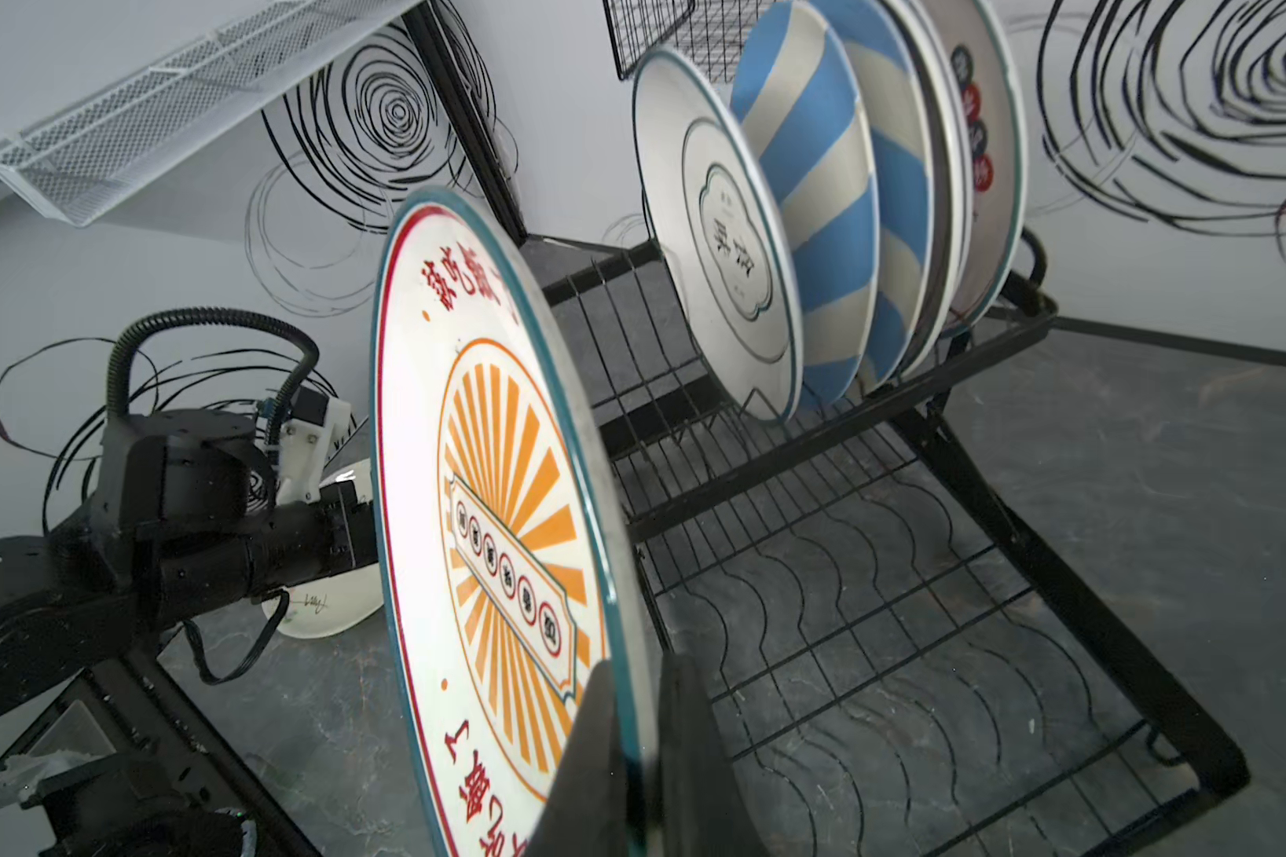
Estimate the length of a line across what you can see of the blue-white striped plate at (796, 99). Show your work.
True size ~ 17.1 cm
Edges: (773, 5), (860, 360)
Size in the image = sqrt((860 - 773)**2 + (360 - 5)**2) = 366 px
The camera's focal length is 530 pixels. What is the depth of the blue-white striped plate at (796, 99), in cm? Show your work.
Distance = focal length * true size / size in the image = 530 * 17.1 / 366 = 24.8 cm
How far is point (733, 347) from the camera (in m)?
0.342
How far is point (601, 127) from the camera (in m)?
0.744
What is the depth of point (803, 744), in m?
0.398
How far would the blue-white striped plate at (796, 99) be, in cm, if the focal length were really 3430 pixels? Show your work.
Distance = focal length * true size / size in the image = 3430 * 17.1 / 366 = 160.3 cm
